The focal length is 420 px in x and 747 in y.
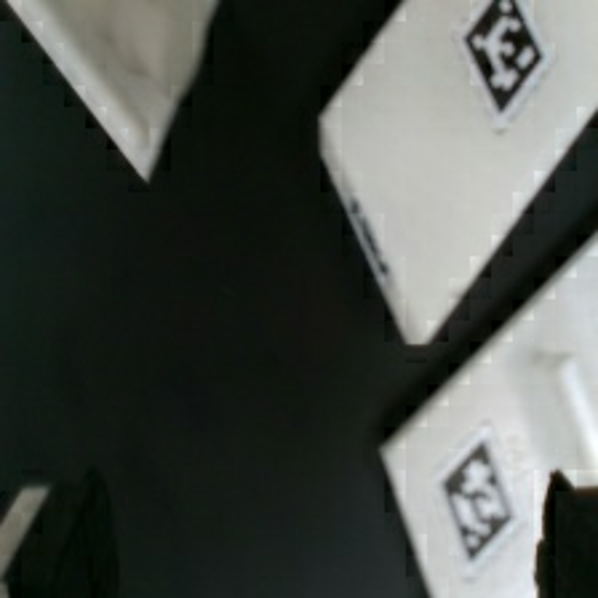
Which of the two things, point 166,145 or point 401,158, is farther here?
point 166,145

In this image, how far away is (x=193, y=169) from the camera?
0.609 feet

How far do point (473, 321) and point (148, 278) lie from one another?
140mm

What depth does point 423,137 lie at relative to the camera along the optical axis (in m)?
0.151

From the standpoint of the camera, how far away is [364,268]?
181mm

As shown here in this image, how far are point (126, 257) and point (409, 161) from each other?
12.2 cm

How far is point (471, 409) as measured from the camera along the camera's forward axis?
6.59 inches

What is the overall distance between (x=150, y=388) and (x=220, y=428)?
0.104ft

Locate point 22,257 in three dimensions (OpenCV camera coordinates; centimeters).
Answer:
(-12.4, -0.9, 18.7)

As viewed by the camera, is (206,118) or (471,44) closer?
(471,44)

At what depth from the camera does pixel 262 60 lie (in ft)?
0.610

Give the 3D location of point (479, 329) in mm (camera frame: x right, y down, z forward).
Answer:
(74, 8, 178)

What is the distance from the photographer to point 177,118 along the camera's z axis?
18.7 centimetres

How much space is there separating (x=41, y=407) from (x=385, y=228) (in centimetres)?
15.3

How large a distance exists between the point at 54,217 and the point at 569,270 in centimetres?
21.7

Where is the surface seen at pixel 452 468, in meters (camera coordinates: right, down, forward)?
(0.059, 0.039, 0.166)

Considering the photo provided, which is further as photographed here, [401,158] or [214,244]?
[214,244]

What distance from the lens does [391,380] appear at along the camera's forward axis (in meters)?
0.179

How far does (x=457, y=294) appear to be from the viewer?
0.149 meters

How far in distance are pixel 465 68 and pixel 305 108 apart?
0.066 m

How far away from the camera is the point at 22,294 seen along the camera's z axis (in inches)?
7.34
